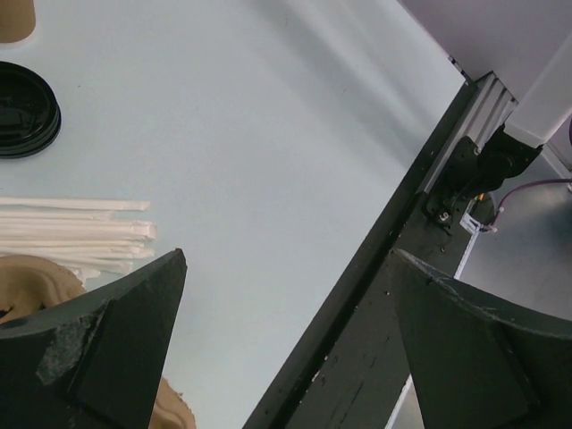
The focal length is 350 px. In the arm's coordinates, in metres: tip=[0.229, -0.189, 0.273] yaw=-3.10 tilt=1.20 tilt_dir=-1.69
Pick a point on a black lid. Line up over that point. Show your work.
Black lid: at (30, 116)
Going straight down, the gripper lands at: (192, 297)
Offset right in the image ≈ -0.173 m
Offset up in the image ≈ 0.167 m
Image right, in the arm's axes = (cos(yaw), sin(yaw)) = (cos(-3.10), sin(-3.10)) = (-0.999, -0.042)
Image up, in the arm's axes = (-sin(yaw), cos(yaw)) = (0.042, -0.999)
Move = offset right × image right + offset up × image up = -0.173 × (-0.999, -0.042) + 0.167 × (0.042, -0.999) = (0.180, -0.160) m
Goal = tip + move = (0.229, -0.189) + (0.180, -0.160) = (0.409, -0.349) m
Distance to move = √(0.180² + (-0.160)²) = 0.241 m
Already lined up (within 0.02 m)? 0.241 ≥ 0.02, so no
